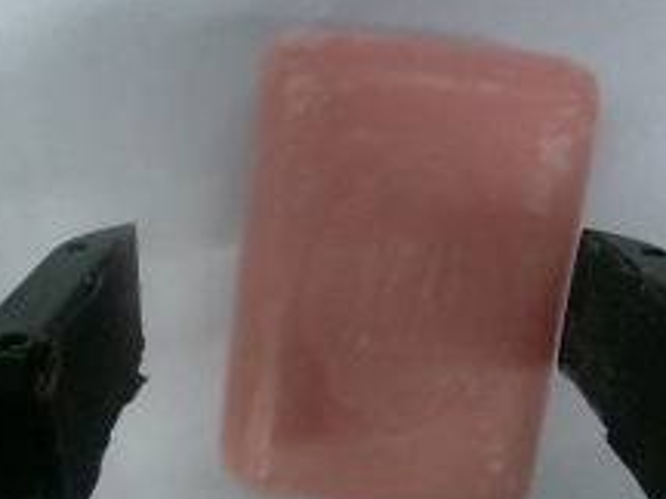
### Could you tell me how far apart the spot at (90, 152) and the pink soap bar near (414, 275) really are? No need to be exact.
Roughly 3 inches.

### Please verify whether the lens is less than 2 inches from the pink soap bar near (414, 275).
no

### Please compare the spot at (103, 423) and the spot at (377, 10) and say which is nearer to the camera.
The nearer one is the spot at (103, 423).

